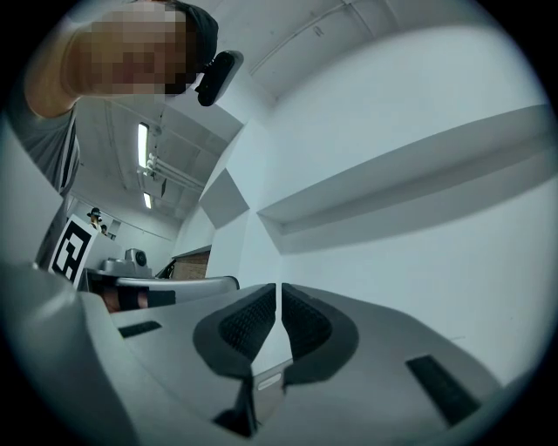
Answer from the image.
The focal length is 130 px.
How far away does the spot at (195, 257) sit from the point where this was shot?
Options: 26 inches | 42 inches | 109 inches | 67 inches
-> 67 inches
Based on this photo, what's the distance between the spot at (195, 257) and the spot at (185, 250)?
Options: 13 inches | 24 inches
-> 13 inches
In terms of distance to the camera, which is greater: the spot at (364, 218) or the spot at (369, 280)?
Options: the spot at (369, 280) | the spot at (364, 218)
-> the spot at (364, 218)
Relative to the camera, is the spot at (242, 251) nearer than the spot at (185, 250)?
Options: Yes | No
-> Yes
Of the two, the spot at (198, 226) and the spot at (327, 153), which is closest to the camera?
Options: the spot at (327, 153) | the spot at (198, 226)
-> the spot at (327, 153)
Determine the distance from the spot at (327, 153) to the spot at (364, 218).
Options: 5 inches | 9 inches | 2 inches | 3 inches
-> 9 inches
